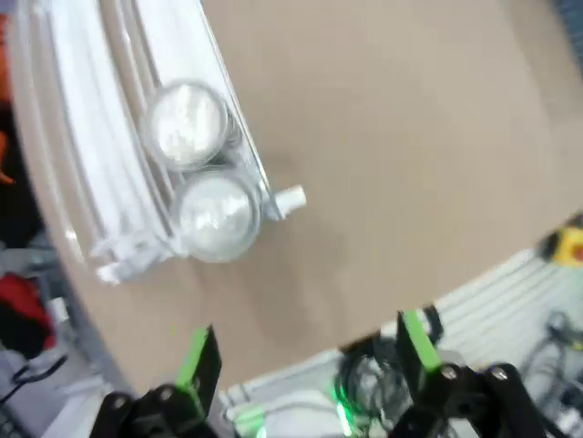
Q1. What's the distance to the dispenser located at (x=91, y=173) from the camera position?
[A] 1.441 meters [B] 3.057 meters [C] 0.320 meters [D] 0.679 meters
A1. [C] 0.320 meters

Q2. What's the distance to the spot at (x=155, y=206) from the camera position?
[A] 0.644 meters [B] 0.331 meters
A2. [B] 0.331 meters

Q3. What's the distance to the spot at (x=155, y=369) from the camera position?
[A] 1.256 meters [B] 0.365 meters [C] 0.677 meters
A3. [B] 0.365 meters

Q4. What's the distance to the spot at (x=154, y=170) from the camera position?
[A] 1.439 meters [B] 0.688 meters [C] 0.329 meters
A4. [C] 0.329 meters

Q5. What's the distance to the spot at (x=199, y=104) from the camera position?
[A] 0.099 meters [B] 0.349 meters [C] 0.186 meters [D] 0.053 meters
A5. [C] 0.186 meters

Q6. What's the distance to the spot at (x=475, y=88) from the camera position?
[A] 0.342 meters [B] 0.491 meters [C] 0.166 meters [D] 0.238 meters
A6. [A] 0.342 meters

